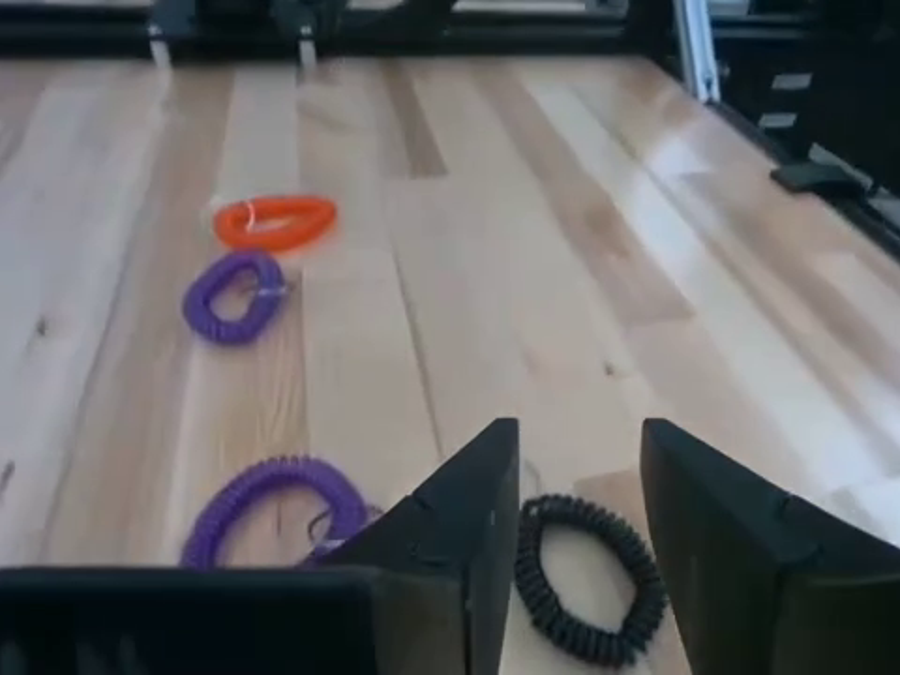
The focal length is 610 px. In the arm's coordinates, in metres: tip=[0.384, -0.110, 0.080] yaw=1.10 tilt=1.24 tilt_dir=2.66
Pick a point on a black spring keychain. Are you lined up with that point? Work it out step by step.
Black spring keychain: at (606, 647)
Spot straight below the gripper: below the image
Error right in the image ≈ 0.016 m
Error up in the image ≈ 0.007 m
Image right, in the arm's axes = (cos(yaw), sin(yaw)) = (cos(1.10), sin(1.10)) = (0.454, 0.891)
Image up, in the arm's axes = (-sin(yaw), cos(yaw)) = (-0.891, 0.454)
Move = error right × image right + error up × image up = 0.016 × (0.454, 0.891) + 0.007 × (-0.891, 0.454) = (0.001, 0.017) m
Target = tip + move = (0.384, -0.110) + (0.001, 0.017) = (0.385, -0.093) m
Distance to move = √(0.001² + 0.017²) = 0.017 m
Lined up (within 0.02 m)? 0.017 < 0.02, so yes
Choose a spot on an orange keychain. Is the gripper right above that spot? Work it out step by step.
Orange keychain: at (310, 212)
Spot straight below the gripper: below the image
Error right in the image ≈ -0.125 m
Error up in the image ≈ 0.222 m
Image right, in the arm's axes = (cos(yaw), sin(yaw)) = (cos(1.10), sin(1.10)) = (0.454, 0.891)
Image up, in the arm's axes = (-sin(yaw), cos(yaw)) = (-0.891, 0.454)
Move = error right × image right + error up × image up = -0.125 × (0.454, 0.891) + 0.222 × (-0.891, 0.454) = (-0.255, -0.011) m
Target = tip + move = (0.384, -0.110) + (-0.255, -0.011) = (0.129, -0.121) m
Distance to move = √((-0.255)² + (-0.011)²) = 0.255 m
Lined up (within 0.02 m)? 0.255 ≥ 0.02, so no
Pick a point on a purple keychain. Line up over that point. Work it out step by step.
Purple keychain: at (231, 334)
Spot straight below the gripper: below the image
Error right in the image ≈ -0.132 m
Error up in the image ≈ 0.125 m
Image right, in the arm's axes = (cos(yaw), sin(yaw)) = (cos(1.10), sin(1.10)) = (0.454, 0.891)
Image up, in the arm's axes = (-sin(yaw), cos(yaw)) = (-0.891, 0.454)
Move = error right × image right + error up × image up = -0.132 × (0.454, 0.891) + 0.125 × (-0.891, 0.454) = (-0.171, -0.061) m
Target = tip + move = (0.384, -0.110) + (-0.171, -0.061) = (0.213, -0.171) m
Distance to move = √((-0.171)² + (-0.061)²) = 0.182 m
Already lined up (within 0.02 m)? 0.182 ≥ 0.02, so no
